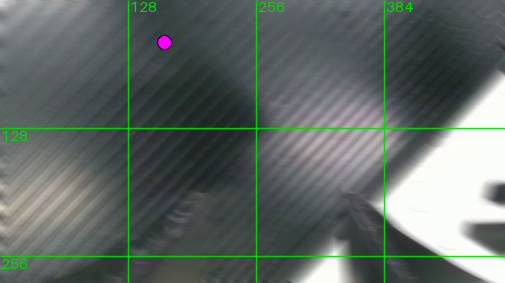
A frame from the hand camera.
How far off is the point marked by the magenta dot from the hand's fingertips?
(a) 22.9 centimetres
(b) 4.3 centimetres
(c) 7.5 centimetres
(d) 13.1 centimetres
c
